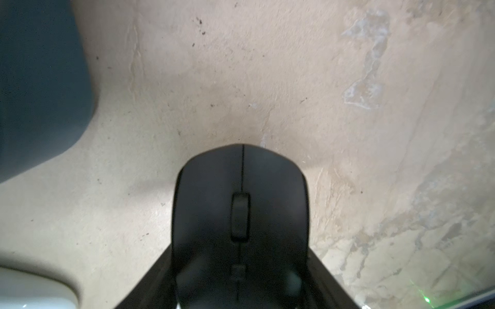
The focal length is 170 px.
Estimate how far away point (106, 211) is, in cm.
11.4
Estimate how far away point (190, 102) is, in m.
0.102
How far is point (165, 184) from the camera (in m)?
0.114
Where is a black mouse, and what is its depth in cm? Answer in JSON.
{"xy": [258, 267], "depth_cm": 6.8}
